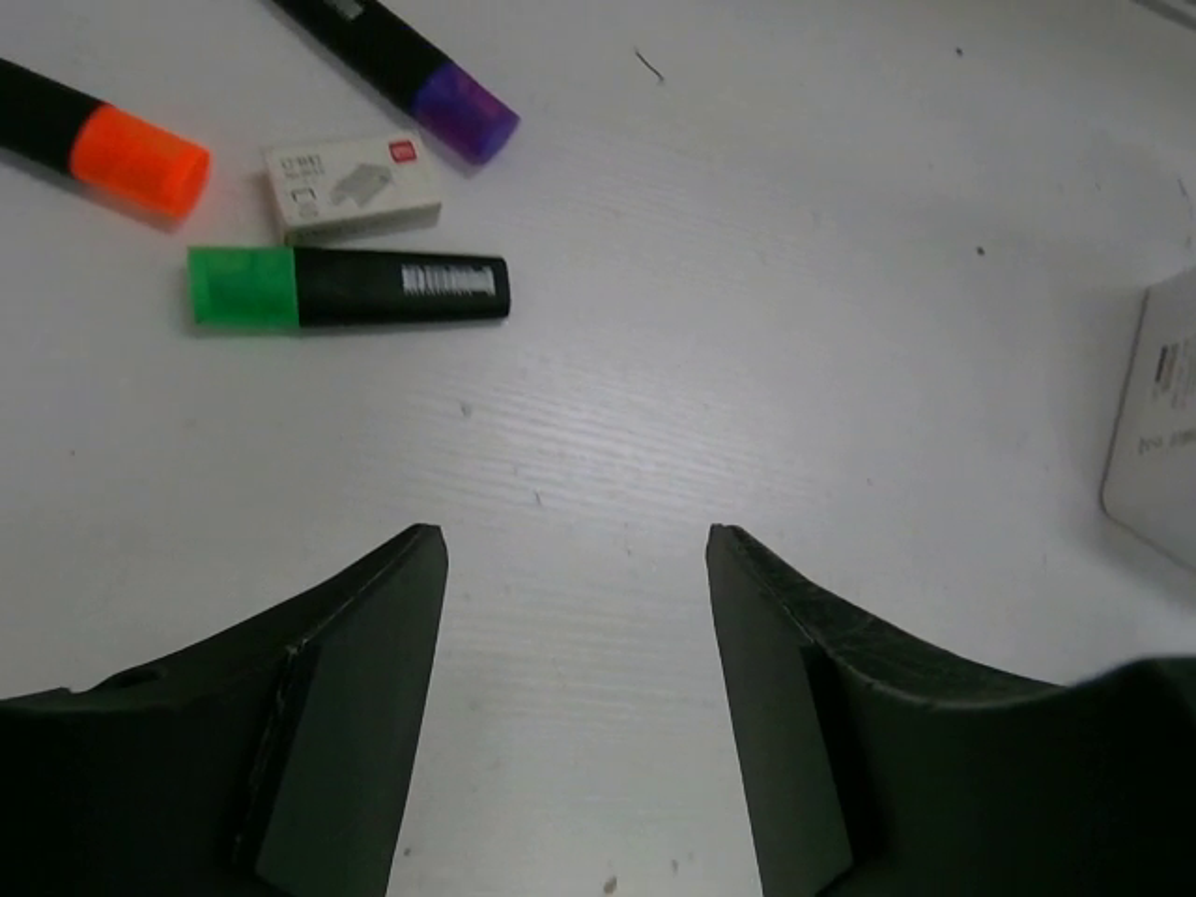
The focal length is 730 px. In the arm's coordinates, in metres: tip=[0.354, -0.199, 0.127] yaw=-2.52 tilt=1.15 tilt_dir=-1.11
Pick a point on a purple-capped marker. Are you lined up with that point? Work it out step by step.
Purple-capped marker: pixel (408, 70)
Going straight down, the gripper lands at: (482, 579)
Offset right in the picture ≈ -0.036 m
Offset up in the picture ≈ 0.181 m
Picture right, in the arm's axes = (cos(yaw), sin(yaw)) = (cos(-2.52), sin(-2.52)) = (-0.813, -0.582)
Picture up, in the arm's axes = (-sin(yaw), cos(yaw)) = (0.582, -0.813)
Move = offset right × picture right + offset up × picture up = -0.036 × (-0.813, -0.582) + 0.181 × (0.582, -0.813) = (0.135, -0.126) m
New position = tip + move = (0.354, -0.199) + (0.135, -0.126) = (0.489, -0.325) m
Distance to move = √(0.135² + (-0.126)²) = 0.185 m
Lined up (within 0.02 m)? 0.185 ≥ 0.02, so no
